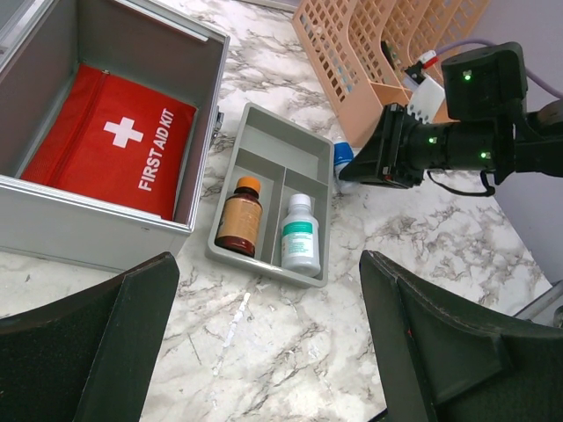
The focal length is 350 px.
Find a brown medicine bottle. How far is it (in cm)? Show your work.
Position in the image: (239, 224)
Edge pixels: (223, 210), (259, 219)
Span in pixels = sqrt((259 - 223)^2 + (219 - 210)^2) = 37 px
True span: about 4.0 cm
Distance = focal length * true span / span in pixels = 350 * 4.0 / 37 = 37.8 cm
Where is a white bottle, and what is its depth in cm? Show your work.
Position in the image: (300, 226)
Edge pixels: (282, 235), (318, 235)
Span in pixels = 318 - 282 = 36 px
True span: about 4.1 cm
Distance = focal length * true span / span in pixels = 350 * 4.1 / 36 = 39.9 cm
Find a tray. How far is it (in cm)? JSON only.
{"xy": [288, 157], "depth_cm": 50.6}
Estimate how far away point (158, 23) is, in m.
0.360
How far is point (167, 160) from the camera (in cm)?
36.8
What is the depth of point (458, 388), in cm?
6.8
